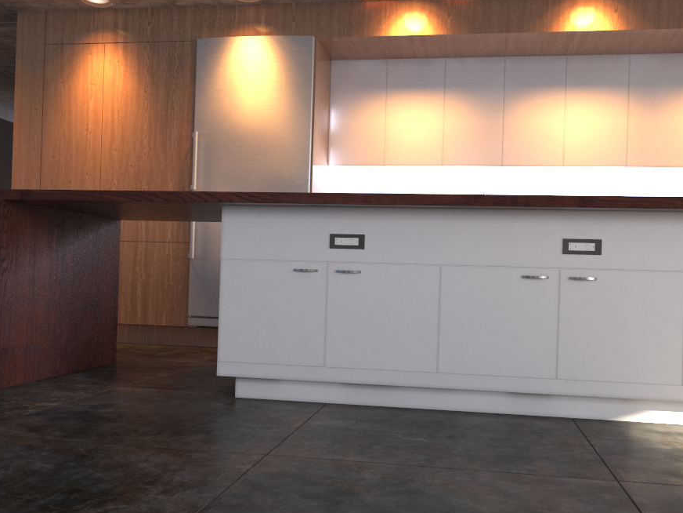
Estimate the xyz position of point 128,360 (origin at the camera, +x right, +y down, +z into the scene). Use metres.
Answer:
(-1.40, 0.68, 4.58)

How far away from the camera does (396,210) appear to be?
10.3 feet

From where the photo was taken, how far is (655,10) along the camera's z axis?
497 cm

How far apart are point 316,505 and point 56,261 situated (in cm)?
260

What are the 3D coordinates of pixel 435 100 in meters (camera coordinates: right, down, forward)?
(0.78, -1.30, 5.79)

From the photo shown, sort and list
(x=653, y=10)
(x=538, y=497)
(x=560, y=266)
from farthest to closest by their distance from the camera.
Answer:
(x=653, y=10) → (x=560, y=266) → (x=538, y=497)

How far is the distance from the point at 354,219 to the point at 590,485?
1.59 metres

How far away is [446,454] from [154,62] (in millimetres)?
4429

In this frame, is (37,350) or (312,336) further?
(37,350)

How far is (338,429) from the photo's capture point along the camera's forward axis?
105 inches

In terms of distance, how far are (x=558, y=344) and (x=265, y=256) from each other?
1380 millimetres

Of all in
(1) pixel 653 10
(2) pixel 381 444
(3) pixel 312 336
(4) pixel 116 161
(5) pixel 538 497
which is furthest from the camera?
(4) pixel 116 161

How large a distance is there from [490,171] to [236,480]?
4.45m

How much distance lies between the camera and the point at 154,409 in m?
2.98

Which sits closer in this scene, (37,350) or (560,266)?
(560,266)

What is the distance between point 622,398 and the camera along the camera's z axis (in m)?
2.93

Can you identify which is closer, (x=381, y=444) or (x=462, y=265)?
(x=381, y=444)

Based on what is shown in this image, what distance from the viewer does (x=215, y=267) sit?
17.9ft

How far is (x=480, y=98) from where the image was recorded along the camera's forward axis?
5.72 meters

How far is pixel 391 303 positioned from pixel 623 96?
346 centimetres

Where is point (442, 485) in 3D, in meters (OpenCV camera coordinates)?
(0.29, 0.66, 1.97)

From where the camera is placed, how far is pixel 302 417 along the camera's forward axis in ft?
9.44

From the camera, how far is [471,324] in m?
3.06
